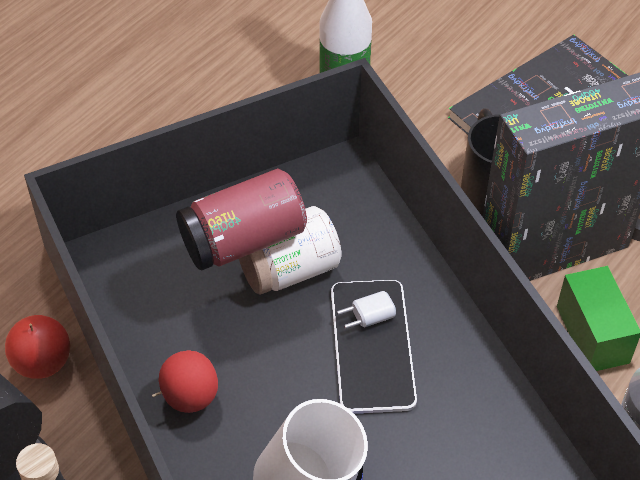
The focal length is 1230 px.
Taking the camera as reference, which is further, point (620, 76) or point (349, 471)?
point (620, 76)

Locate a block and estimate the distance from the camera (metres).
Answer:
[598, 318], 1.243 metres

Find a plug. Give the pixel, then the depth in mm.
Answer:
[371,309], 1280 mm

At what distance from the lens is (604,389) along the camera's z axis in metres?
1.119

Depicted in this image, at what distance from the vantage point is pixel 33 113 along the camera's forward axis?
149.7 cm

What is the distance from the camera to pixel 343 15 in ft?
4.474

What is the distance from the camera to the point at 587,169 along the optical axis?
1219 mm

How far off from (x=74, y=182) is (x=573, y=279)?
53.5 centimetres

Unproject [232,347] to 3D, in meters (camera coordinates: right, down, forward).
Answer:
(-0.092, 0.113, 1.285)

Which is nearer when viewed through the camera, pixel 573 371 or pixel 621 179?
pixel 573 371

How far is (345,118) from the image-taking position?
56.53 inches

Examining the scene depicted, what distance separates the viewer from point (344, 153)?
1.454m

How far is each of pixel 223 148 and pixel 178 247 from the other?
0.122 metres

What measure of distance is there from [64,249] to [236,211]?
0.573 feet

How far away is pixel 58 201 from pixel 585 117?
1.832 ft

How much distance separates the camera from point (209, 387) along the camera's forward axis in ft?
3.948

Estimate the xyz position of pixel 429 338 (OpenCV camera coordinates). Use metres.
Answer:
(0.115, 0.104, 1.293)

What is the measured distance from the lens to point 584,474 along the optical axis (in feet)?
3.921

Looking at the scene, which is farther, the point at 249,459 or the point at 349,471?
the point at 249,459
